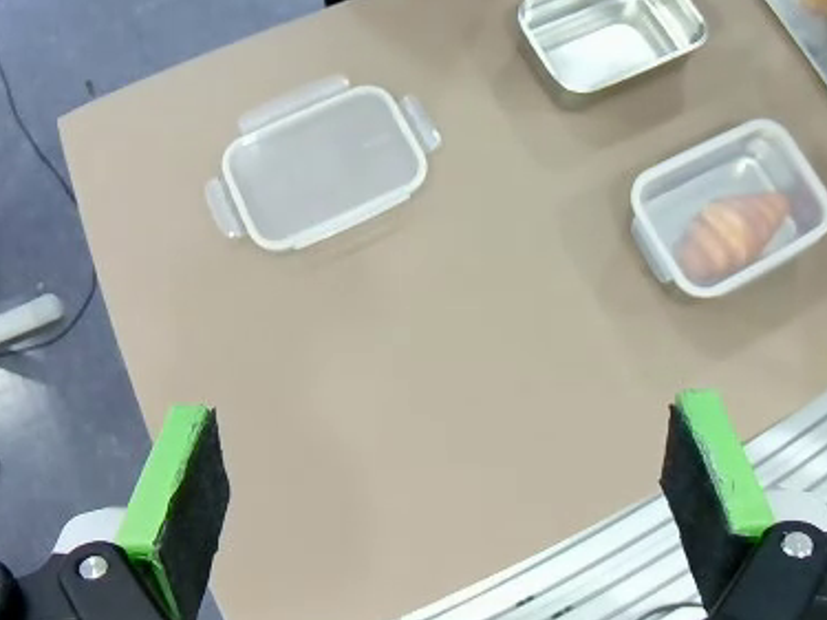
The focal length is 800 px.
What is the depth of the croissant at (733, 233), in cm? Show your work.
Real size ≈ 7.0 cm
Opposite edges: (706, 206), (758, 257)
Size in the image = √((758 - 706)² + (257 - 206)²) = 73 px
Depth = focal length · real size / size in the image = 800 · 7.0 / 73 = 76.7 cm
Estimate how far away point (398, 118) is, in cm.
79.8
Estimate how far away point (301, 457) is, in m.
0.68
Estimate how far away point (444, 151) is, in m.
0.80
